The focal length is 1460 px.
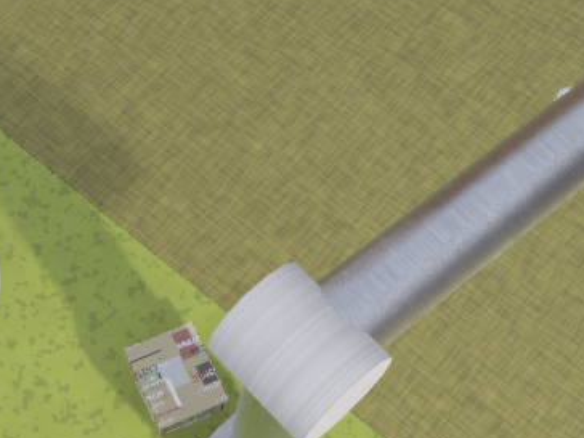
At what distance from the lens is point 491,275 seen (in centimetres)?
237.4

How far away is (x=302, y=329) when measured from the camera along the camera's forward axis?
0.935 metres

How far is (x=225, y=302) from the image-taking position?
7.564ft

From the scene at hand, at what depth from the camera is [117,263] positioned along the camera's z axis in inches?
55.71

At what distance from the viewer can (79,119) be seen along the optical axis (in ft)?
7.920

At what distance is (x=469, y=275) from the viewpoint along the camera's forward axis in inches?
40.13

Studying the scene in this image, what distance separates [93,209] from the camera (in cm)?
143.7
